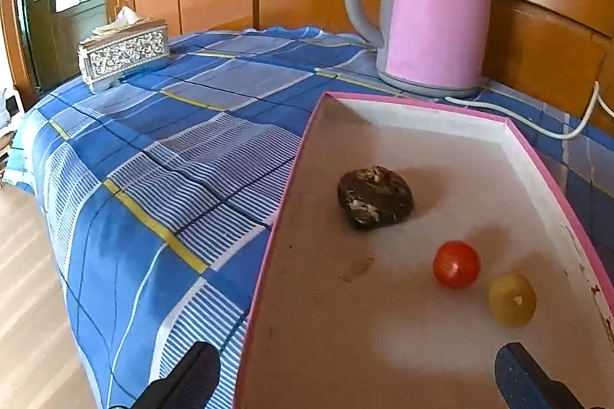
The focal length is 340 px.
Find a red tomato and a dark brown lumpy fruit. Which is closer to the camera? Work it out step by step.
Red tomato: pixel (456, 265), depth: about 16.7 cm
Dark brown lumpy fruit: pixel (375, 204), depth: about 19.5 cm
Compare the depths: 16.7 < 19.5
Closer to the camera: red tomato
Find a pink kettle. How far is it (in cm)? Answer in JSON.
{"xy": [433, 11], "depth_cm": 31.5}
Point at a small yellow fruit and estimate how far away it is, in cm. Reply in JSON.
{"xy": [512, 300], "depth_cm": 15.3}
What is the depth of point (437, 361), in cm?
15.0
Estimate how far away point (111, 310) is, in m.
0.192
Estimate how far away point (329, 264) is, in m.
0.187
